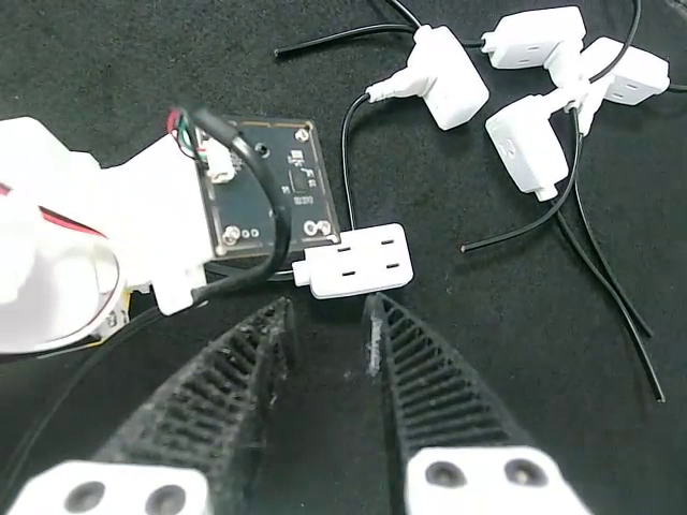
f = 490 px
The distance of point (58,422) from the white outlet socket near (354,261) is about 15.1 cm.
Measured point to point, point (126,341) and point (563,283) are 23.5 cm apart.
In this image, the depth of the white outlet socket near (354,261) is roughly 23.6 cm.
